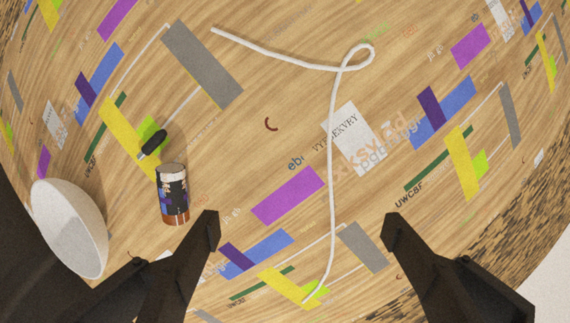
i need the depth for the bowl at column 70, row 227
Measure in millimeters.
247 millimetres
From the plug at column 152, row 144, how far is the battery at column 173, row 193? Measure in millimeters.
56 millimetres
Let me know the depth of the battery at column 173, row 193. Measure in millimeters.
206 millimetres
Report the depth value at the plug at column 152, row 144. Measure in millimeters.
208 millimetres
